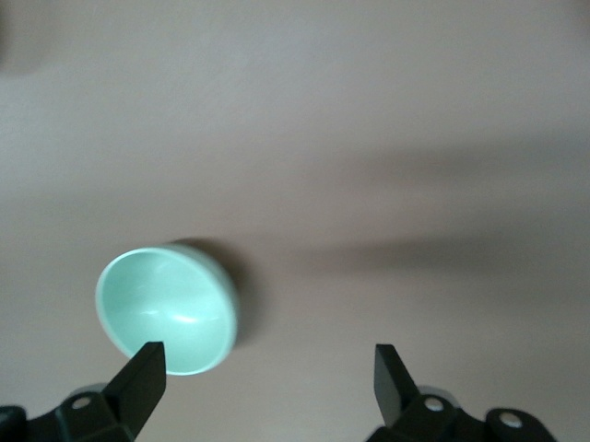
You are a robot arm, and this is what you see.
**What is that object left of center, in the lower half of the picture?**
A mint-green bowl.

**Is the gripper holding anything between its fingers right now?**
No, the gripper is open with nothing held between its fingers.

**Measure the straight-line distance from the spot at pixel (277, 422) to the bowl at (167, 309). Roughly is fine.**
Best guess: 19cm.

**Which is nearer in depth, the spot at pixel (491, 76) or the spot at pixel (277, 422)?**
The spot at pixel (491, 76) is closer.

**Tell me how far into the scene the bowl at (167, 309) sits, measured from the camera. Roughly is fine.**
Estimated at 37cm.

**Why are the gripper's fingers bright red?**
They aren't red; they're black.

